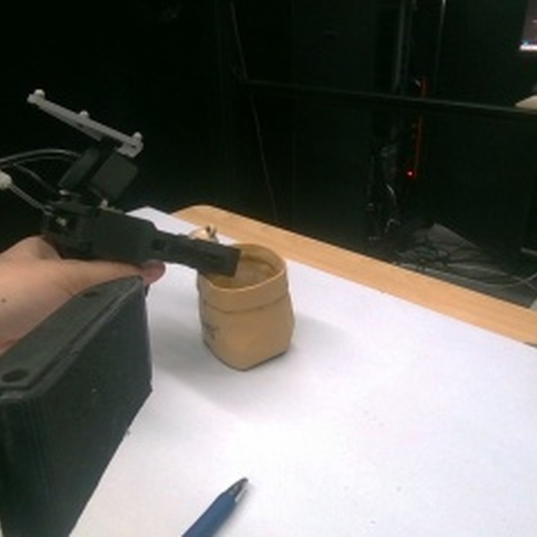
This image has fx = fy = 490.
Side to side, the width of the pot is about 71 mm.
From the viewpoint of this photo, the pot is 357 mm away.
